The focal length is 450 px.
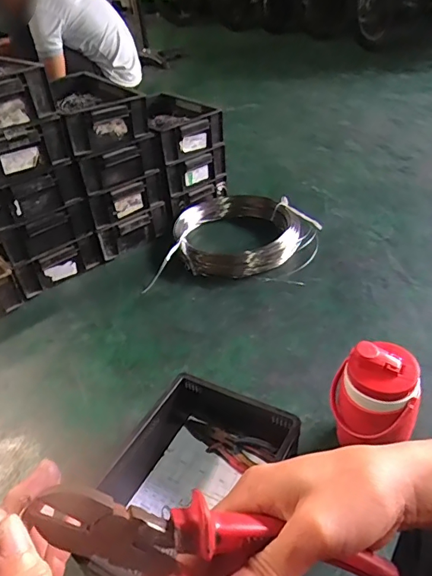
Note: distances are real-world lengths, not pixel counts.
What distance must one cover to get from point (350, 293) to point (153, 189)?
2.161 feet

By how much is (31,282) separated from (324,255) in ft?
2.753

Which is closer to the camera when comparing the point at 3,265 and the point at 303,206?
the point at 3,265

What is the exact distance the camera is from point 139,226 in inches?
55.66

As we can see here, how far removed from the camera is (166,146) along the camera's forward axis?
1355mm

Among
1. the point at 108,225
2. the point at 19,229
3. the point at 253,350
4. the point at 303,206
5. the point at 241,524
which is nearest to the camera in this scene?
the point at 241,524

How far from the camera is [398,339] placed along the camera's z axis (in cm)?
103.9

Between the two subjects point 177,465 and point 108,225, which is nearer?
point 177,465

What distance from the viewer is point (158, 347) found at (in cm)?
108.3

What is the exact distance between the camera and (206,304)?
4.016 ft

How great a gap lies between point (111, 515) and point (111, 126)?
1.165 metres

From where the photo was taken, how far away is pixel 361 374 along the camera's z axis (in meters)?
0.717

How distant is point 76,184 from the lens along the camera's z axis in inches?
48.24

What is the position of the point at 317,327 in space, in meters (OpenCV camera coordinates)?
(0.246, 0.095, 1.097)

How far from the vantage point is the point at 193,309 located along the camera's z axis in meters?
1.201

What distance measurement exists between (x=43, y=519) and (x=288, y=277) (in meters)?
1.101

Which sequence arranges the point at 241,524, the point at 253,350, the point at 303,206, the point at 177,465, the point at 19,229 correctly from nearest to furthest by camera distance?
the point at 241,524
the point at 177,465
the point at 253,350
the point at 19,229
the point at 303,206

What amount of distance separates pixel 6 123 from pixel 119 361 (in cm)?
60.7

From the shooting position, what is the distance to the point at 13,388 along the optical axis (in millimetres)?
1039

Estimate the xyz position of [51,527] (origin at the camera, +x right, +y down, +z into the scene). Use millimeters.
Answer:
(-71, 103, 196)

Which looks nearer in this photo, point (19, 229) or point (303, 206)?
point (19, 229)

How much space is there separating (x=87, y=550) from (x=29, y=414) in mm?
883

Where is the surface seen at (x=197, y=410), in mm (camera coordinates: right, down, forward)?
(-37, 247, 919)
